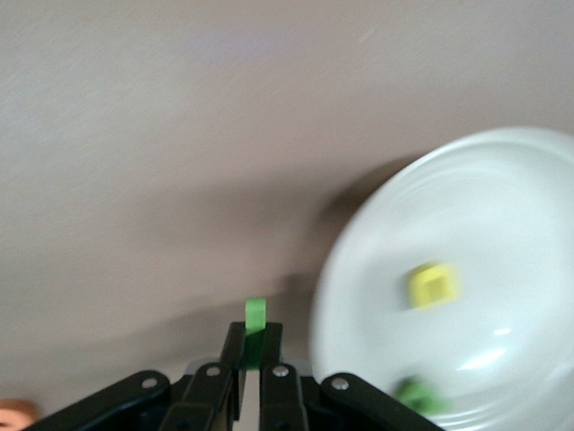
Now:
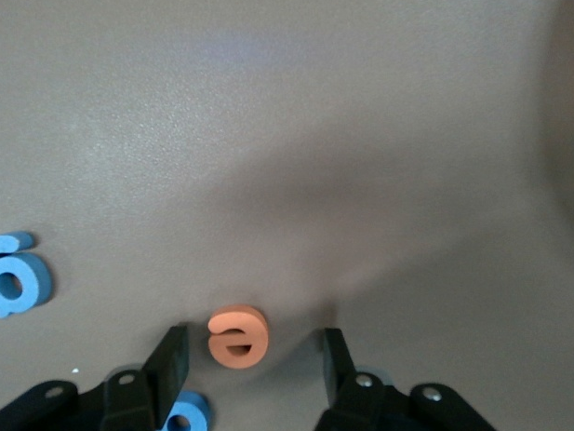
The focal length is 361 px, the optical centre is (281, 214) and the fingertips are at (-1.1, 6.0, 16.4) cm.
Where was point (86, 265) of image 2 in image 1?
out of view
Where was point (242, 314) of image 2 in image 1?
[1, 410]
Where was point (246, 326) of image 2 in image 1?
[6, 420]
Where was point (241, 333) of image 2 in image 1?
[1, 426]
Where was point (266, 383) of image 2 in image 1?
out of view
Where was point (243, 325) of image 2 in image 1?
[3, 419]
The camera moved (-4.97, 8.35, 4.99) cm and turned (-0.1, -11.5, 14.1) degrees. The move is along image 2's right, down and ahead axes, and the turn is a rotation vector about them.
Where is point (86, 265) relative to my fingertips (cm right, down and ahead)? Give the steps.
Match in image 1: out of view, so can't triangulate
Depth: about 15.3 cm
Right of the camera = (x - centre x) * depth / focal length = (86 - 281) * 15.3 / 361 = -8.3 cm
Down from the camera = (y - centre y) * depth / focal length = (265 - 214) * 15.3 / 361 = 2.2 cm
From the fingertips = (right, down, depth) - fingertips = (-8.3, 2.2, 15.3) - (-1.1, 6.0, 16.4) = (-7.2, -3.8, -1.1) cm
If I closed now, would that point be between the fingertips? no
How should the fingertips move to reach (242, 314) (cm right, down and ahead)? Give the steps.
Match in image 1: (1, 410)
Lens distortion: small
Corrected for the turn = (1, 410) rotated by (0.1, 11.5, -14.1) degrees = (150, 436)
Shift in y = 436 - 314 = 122 px
Pixels from centre = 436 - 214 = 222 px
Depth = (focal length * move down - pixels from centre * move ahead) / shift = (361 * 8.35 - 222 * 4.99) / 122 = (3014.35 - 1107.78) / 122 = 1906.57 / 122 = 15.6 cm
Right of the camera = (x - centre x) * depth / focal length = (242 - 281) * 15.6 / 361 = -1.7 cm
Down from the camera = (y - centre y) * depth / focal length = (314 - 214) * 15.6 / 361 = 4.3 cm
From the fingertips = (right, down, depth) - fingertips = (-1.7, 4.3, 15.6) - (-1.1, 6.0, 16.4) = (-0.6, -1.7, -0.8) cm
If I closed now, would that point be between the fingertips? maybe
